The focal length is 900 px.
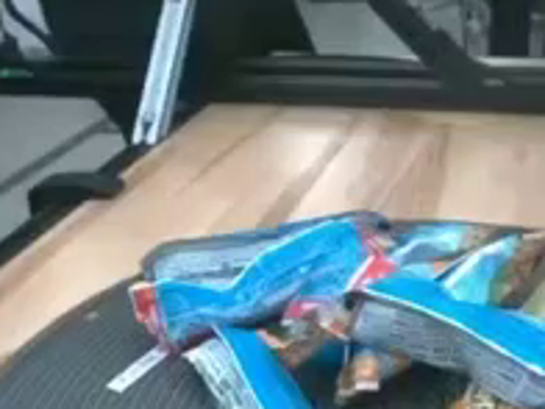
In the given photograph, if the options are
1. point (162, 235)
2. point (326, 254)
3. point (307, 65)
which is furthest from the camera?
point (307, 65)

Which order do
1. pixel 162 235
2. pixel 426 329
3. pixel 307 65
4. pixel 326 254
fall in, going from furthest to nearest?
pixel 307 65
pixel 162 235
pixel 326 254
pixel 426 329

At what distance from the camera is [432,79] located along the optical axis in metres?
0.79

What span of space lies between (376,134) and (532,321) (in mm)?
397

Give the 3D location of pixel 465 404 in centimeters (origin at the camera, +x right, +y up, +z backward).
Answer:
(7.4, -7.6, -33.3)

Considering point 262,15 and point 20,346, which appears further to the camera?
point 262,15

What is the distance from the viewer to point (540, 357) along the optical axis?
32.0 centimetres

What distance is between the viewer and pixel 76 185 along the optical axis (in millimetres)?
640

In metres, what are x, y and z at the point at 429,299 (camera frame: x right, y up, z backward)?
(0.063, -0.038, -0.355)

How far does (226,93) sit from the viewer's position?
0.85 meters

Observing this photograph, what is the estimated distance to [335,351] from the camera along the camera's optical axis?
39.8 centimetres

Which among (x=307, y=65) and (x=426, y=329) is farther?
(x=307, y=65)

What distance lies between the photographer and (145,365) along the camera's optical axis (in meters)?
0.42

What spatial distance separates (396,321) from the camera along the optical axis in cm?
35.5

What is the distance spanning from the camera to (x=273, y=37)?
0.88 m

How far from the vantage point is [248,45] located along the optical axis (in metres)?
0.87

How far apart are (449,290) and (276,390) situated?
81 millimetres

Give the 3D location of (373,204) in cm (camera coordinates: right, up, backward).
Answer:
(6.8, -0.1, -59.0)

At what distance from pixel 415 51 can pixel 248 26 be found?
0.559 feet

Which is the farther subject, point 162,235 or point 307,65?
point 307,65

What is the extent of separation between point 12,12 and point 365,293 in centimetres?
64.9

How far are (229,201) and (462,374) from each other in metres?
0.28

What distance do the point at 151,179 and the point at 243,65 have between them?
235 mm
